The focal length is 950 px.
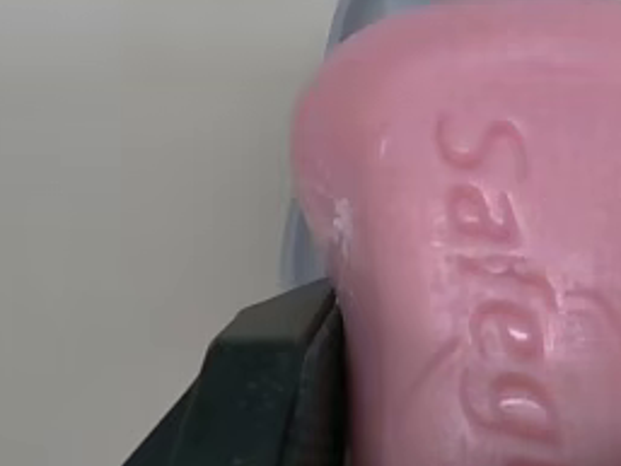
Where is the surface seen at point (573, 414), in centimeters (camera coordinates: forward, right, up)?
(7.4, 2.1, -1.4)

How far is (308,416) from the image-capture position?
0.230 feet

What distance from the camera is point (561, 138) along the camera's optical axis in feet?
0.27

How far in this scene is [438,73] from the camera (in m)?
0.09

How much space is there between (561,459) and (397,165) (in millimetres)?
29

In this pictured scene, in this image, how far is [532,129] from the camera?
0.274ft

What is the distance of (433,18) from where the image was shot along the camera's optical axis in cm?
9.3

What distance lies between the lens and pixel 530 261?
3.08 inches

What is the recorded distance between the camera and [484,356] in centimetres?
7.6

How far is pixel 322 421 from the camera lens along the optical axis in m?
0.07

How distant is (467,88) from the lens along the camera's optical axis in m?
0.09

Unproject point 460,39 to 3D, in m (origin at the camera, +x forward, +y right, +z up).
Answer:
(0.089, 0.014, 0.018)

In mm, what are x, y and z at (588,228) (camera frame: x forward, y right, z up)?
(79, 24, 0)
